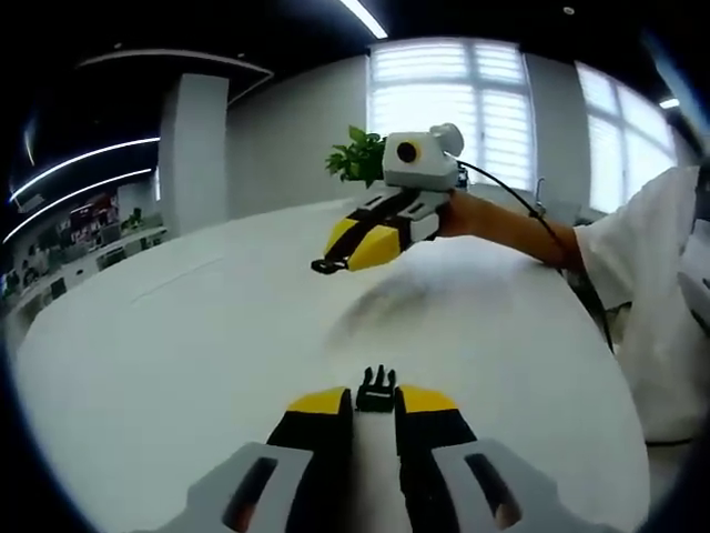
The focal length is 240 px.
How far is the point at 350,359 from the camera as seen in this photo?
156 millimetres

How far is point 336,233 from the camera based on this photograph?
0.20 meters

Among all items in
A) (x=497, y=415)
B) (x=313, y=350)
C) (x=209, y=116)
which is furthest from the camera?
(x=209, y=116)

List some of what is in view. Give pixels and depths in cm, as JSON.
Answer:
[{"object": "white table", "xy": [200, 333], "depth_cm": 17.5}]

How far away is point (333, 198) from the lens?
2557 mm

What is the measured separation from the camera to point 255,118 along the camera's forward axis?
2517mm

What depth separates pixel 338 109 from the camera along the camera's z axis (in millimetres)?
2115

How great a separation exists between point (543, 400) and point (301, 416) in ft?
0.45

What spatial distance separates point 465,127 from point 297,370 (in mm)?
2487

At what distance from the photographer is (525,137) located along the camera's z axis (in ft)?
5.17

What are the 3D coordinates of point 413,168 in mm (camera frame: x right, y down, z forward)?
(48, -113, 216)

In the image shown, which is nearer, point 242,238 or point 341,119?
point 242,238

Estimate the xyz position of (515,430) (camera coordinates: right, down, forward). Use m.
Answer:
(0.080, 0.080, 0.088)

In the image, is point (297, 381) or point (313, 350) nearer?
point (297, 381)

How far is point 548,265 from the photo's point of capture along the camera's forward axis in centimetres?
31.4

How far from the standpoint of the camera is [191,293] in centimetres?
24.9

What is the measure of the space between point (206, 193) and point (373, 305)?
280.2 centimetres

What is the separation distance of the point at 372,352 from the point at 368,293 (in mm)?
91
